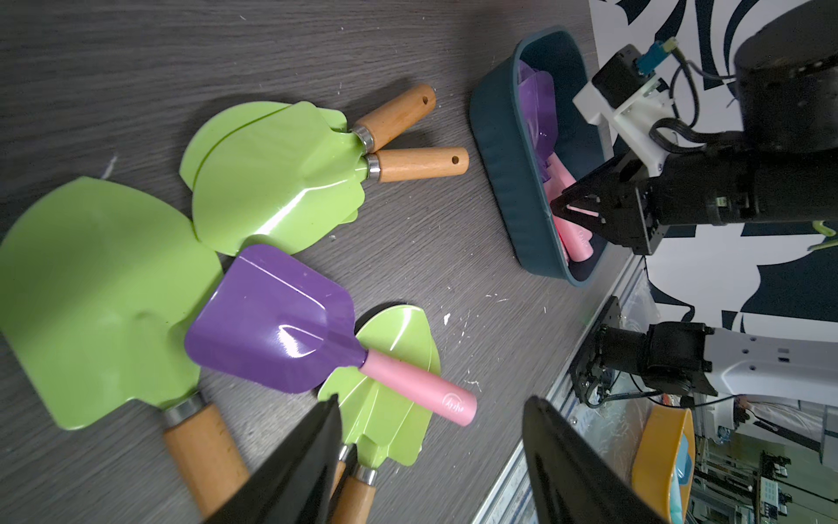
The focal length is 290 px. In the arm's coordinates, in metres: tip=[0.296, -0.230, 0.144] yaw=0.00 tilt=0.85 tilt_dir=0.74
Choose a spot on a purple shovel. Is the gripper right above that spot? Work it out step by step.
Purple shovel: at (272, 332)
Going straight down, the gripper lands at: (305, 346)
Error right in the picture ≈ -0.020 m
Error up in the picture ≈ 0.011 m
Picture right, in the arm's axes = (cos(yaw), sin(yaw)) = (cos(0.00), sin(0.00)) = (1.000, 0.000)
Picture up, in the arm's axes = (-sin(yaw), cos(yaw)) = (0.000, 1.000)
Move = error right × picture right + error up × picture up = -0.020 × (1.000, 0.000) + 0.011 × (0.000, 1.000) = (-0.020, 0.011) m
New position = tip + move = (0.296, -0.230) + (-0.020, 0.011) = (0.276, -0.219) m
Length of the move = √((-0.020)² + 0.011²) = 0.023 m
Lined up (within 0.02 m)? 0.023 ≥ 0.02, so no
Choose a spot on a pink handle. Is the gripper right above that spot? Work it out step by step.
Pink handle: at (414, 383)
Going straight down, the gripper lands at: (305, 346)
Error right in the picture ≈ 0.072 m
Error up in the picture ≈ -0.032 m
Picture right, in the arm's axes = (cos(yaw), sin(yaw)) = (cos(0.00), sin(0.00)) = (1.000, 0.000)
Picture up, in the arm's axes = (-sin(yaw), cos(yaw)) = (0.000, 1.000)
Move = error right × picture right + error up × picture up = 0.072 × (1.000, 0.000) + (-0.032) × (0.000, 1.000) = (0.072, -0.032) m
New position = tip + move = (0.296, -0.230) + (0.072, -0.032) = (0.368, -0.262) m
Length of the move = √(0.072² + (-0.032)²) = 0.079 m
Lined up (within 0.02 m)? 0.079 ≥ 0.02, so no
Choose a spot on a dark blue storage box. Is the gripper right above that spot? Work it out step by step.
Dark blue storage box: at (548, 49)
Going straight down, the gripper lands at: (305, 346)
Error right in the picture ≈ 0.227 m
Error up in the picture ≈ 0.262 m
Picture right, in the arm's axes = (cos(yaw), sin(yaw)) = (cos(0.00), sin(0.00)) = (1.000, 0.000)
Picture up, in the arm's axes = (-sin(yaw), cos(yaw)) = (0.000, 1.000)
Move = error right × picture right + error up × picture up = 0.227 × (1.000, 0.000) + 0.262 × (0.000, 1.000) = (0.227, 0.262) m
New position = tip + move = (0.296, -0.230) + (0.227, 0.262) = (0.523, 0.032) m
Length of the move = √(0.227² + 0.262²) = 0.347 m
Lined up (within 0.02 m)? 0.347 ≥ 0.02, so no
